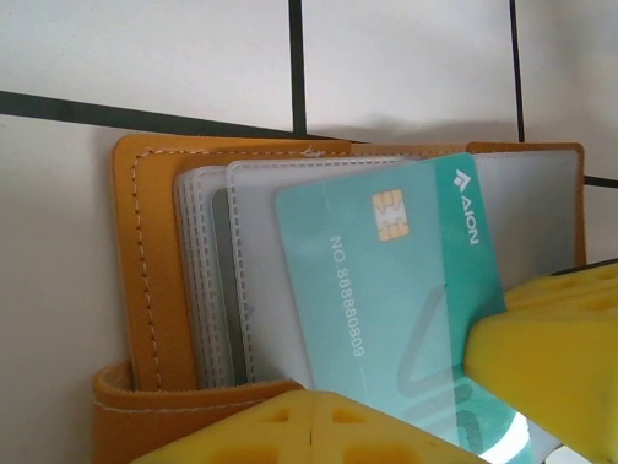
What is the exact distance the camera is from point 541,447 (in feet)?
0.473

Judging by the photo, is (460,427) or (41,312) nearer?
(41,312)

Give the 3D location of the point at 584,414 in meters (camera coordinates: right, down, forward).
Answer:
(0.058, 0.038, 0.101)

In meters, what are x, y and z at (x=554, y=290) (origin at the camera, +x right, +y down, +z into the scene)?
(0.066, 0.016, 0.131)

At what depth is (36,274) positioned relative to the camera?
82 millimetres

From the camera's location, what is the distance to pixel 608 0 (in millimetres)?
232

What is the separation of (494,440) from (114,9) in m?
0.133

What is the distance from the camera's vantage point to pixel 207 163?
3.72 inches

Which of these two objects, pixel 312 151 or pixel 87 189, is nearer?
pixel 87 189

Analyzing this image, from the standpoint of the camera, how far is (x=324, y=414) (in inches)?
3.16

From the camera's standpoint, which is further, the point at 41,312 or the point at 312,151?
the point at 312,151

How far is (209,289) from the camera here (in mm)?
90

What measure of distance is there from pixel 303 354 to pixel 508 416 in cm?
6.7

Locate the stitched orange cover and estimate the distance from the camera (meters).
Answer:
[147, 259], 0.088 meters

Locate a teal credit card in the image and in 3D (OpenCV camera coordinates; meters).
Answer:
(392, 285), at (0.019, 0.012, 0.111)

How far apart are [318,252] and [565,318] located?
56 millimetres

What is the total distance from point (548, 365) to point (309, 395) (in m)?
0.056

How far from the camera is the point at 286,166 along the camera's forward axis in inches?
3.94

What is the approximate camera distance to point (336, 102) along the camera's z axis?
0.125 metres
